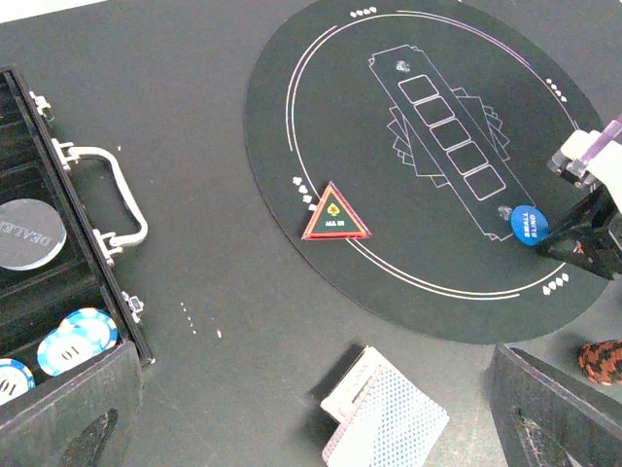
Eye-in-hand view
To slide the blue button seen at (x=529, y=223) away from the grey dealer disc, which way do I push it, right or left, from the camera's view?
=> Right
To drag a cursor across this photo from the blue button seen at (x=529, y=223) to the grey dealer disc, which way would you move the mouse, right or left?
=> Left
